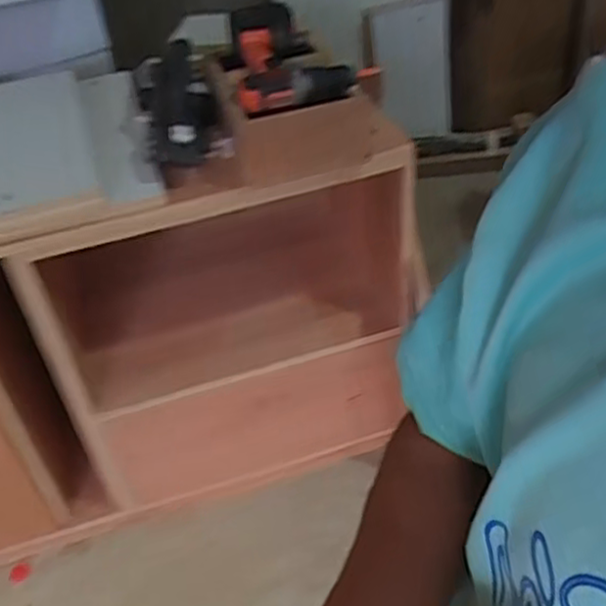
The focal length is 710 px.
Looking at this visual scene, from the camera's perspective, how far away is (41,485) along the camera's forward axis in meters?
1.455

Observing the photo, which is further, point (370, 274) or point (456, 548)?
point (370, 274)

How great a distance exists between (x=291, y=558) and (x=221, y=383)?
409 millimetres

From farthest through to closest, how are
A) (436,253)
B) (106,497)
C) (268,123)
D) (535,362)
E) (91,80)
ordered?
(436,253) → (106,497) → (91,80) → (268,123) → (535,362)

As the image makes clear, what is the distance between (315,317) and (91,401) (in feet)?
1.492

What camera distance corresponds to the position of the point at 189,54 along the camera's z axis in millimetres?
1133

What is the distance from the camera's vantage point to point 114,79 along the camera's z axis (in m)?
1.368

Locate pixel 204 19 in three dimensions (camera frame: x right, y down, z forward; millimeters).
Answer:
(-168, -481, 1221)

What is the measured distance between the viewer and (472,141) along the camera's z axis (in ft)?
6.492

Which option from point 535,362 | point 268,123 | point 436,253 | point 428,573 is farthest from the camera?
point 436,253

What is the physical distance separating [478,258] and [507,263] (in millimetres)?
18

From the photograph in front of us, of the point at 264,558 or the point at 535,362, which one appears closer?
the point at 535,362

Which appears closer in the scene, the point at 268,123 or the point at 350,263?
the point at 268,123

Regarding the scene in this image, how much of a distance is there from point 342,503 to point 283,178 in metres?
0.752

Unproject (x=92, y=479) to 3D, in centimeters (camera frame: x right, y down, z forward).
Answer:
(-45.3, 37.9, 150.6)

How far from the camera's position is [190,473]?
1471 mm

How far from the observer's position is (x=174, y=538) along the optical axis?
1501 millimetres

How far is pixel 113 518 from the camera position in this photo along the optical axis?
1.543m

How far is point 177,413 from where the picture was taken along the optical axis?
1355mm

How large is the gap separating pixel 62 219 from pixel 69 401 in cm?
48.1

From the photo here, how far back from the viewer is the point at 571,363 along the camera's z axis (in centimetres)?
25.6

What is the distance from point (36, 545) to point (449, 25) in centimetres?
174.6

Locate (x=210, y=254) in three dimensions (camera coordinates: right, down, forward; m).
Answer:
(-0.210, -0.111, 1.622)
